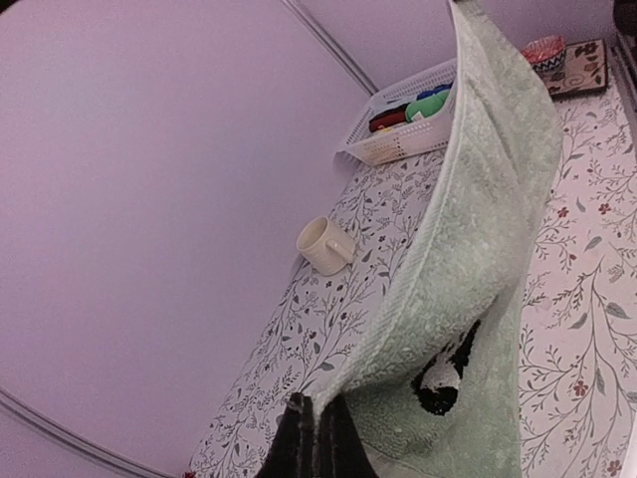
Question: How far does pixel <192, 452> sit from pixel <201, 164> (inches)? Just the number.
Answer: 25.1

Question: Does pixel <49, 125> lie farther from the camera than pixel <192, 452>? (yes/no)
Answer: no

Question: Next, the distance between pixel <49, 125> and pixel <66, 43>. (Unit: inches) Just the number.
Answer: 7.7

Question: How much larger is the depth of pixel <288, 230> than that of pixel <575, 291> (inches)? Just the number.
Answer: 19.6

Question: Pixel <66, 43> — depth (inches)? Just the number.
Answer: 20.0

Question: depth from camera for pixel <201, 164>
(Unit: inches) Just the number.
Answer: 27.3

